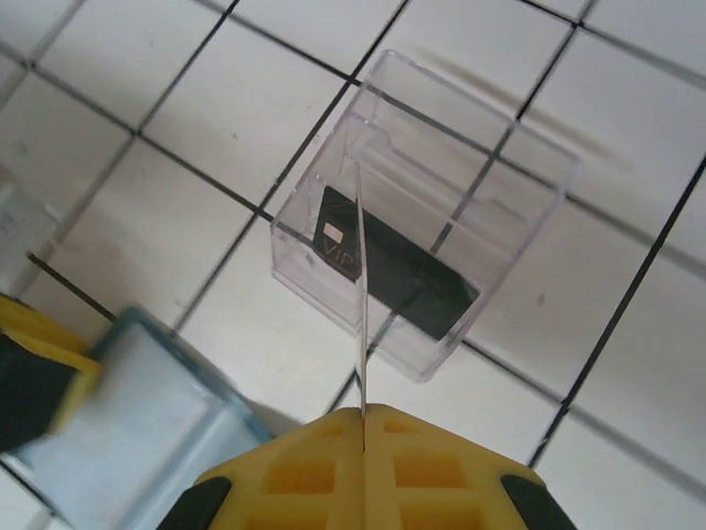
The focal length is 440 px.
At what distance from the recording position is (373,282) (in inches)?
8.42

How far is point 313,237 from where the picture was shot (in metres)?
0.235

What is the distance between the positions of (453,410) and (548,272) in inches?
3.55

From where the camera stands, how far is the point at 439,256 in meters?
0.243

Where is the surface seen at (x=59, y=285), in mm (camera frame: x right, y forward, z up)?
(-179, 264, -10)

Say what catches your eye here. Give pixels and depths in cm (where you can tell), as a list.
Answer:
- clear stand (519,166)
- dark card (404,274): 20.1 cm
- pale card (360,286)

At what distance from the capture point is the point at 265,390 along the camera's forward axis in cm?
23.9

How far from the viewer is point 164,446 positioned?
0.234 meters

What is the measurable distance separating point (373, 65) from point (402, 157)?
6.4 cm

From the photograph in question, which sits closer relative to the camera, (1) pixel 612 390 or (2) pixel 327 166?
(1) pixel 612 390

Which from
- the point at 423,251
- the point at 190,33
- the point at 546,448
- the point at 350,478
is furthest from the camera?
the point at 190,33

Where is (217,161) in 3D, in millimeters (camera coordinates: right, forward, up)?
(-83, 268, 66)

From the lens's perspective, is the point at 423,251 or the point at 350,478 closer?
the point at 350,478

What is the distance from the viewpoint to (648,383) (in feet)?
0.723

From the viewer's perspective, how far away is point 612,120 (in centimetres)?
24.7

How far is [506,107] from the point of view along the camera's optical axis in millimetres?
255

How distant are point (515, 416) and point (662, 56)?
0.733 ft

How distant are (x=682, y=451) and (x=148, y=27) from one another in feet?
1.317
